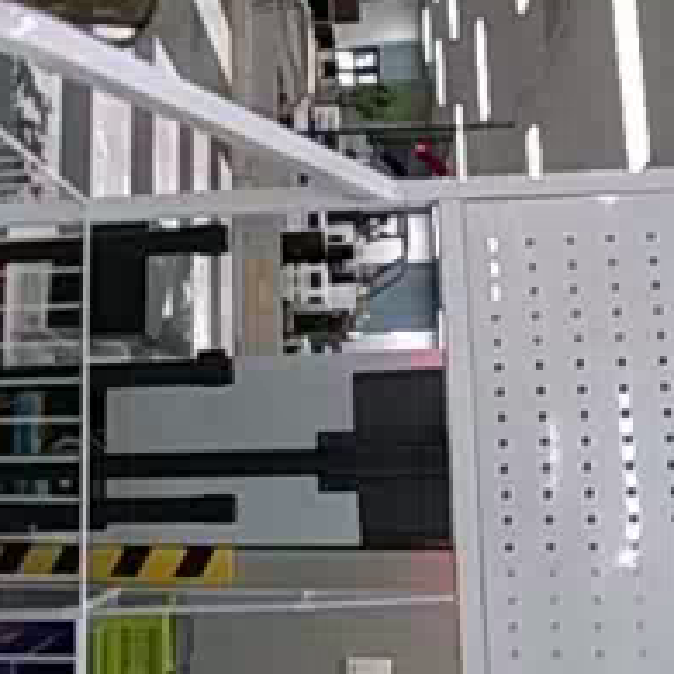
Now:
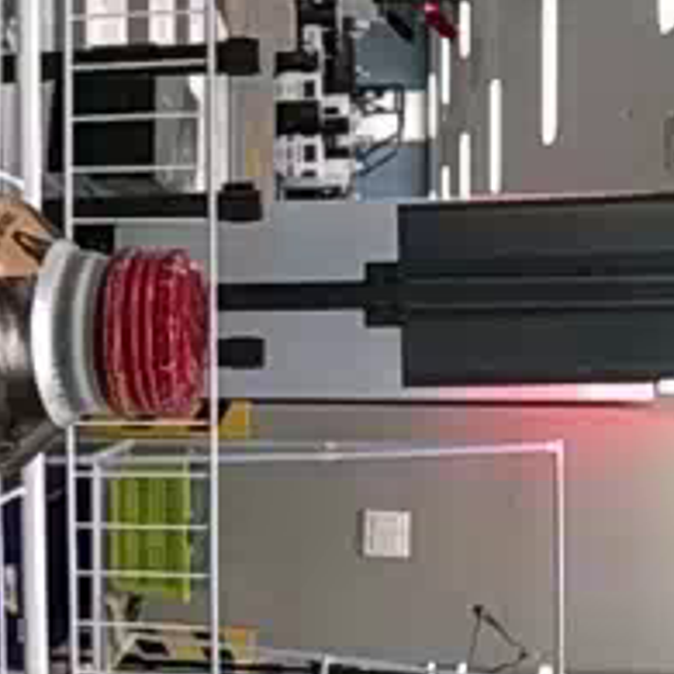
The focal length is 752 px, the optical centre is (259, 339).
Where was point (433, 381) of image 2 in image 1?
[388, 541]
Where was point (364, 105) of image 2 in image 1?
[368, 232]
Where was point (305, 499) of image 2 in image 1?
[288, 647]
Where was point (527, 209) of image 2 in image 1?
hidden
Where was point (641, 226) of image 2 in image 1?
hidden
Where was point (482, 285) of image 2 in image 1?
[423, 452]
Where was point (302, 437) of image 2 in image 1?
[284, 583]
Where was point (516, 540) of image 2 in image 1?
out of view
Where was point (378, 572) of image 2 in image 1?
out of view
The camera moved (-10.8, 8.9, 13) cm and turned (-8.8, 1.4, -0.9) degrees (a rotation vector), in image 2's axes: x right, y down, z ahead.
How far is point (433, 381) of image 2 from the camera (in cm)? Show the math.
In image 1: (388, 541)
Lens distortion: small
Corrected for the turn = (388, 541) rotated by (8.8, -1.4, 0.9) degrees = (364, 422)
Disparity in x = 364 - 433 = -69 px
Pixels from centre = 364 - 259 = 105 px
Depth = (focal length * move right - pixels from centre * move ahead) / disparity = (752 * (-10.8) - 105 * 13) / (-69) = (-8121.6 - 1365) / (-69) = -9486.6 / (-69) = 137.5 cm
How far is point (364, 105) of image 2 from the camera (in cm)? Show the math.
In image 1: (368, 232)
Lens distortion: small
Corrected for the turn = (368, 232) rotated by (8.8, -1.4, 0.9) degrees = (355, 113)
Disparity in x = 355 - 364 = -9 px, too small to triangulate
Depth ≈ 894.4 cm
